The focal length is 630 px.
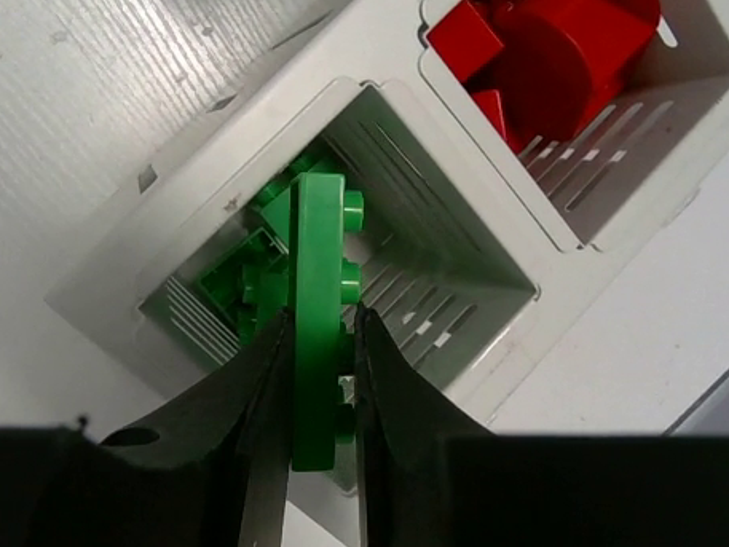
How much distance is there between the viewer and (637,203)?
17.7 cm

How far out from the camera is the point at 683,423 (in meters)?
0.391

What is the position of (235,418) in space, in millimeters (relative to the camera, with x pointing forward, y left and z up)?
(83, 17, -19)

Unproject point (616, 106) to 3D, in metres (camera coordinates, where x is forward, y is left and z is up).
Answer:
(0.219, -0.089, 0.059)

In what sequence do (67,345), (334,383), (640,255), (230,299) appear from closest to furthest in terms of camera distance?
(334,383) → (230,299) → (67,345) → (640,255)

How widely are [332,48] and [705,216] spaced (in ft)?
0.979

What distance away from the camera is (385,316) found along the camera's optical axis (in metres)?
0.224

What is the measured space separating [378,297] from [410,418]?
155 mm

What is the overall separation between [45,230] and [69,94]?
54mm

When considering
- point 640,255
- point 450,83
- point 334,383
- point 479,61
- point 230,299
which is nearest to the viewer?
point 334,383

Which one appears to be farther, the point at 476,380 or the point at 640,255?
the point at 640,255

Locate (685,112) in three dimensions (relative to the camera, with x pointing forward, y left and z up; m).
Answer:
(0.188, -0.097, 0.049)

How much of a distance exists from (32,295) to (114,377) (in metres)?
0.047

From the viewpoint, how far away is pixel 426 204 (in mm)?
187

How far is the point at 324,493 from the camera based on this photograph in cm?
16.3

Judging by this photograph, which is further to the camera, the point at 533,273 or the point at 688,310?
the point at 688,310

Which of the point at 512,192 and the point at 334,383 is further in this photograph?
the point at 512,192

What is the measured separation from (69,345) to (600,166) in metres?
0.216

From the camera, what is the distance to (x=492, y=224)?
6.40 inches

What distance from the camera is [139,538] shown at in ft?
0.156

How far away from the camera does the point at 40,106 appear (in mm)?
236

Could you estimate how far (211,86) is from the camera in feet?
0.838

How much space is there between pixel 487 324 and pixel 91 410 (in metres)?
0.180
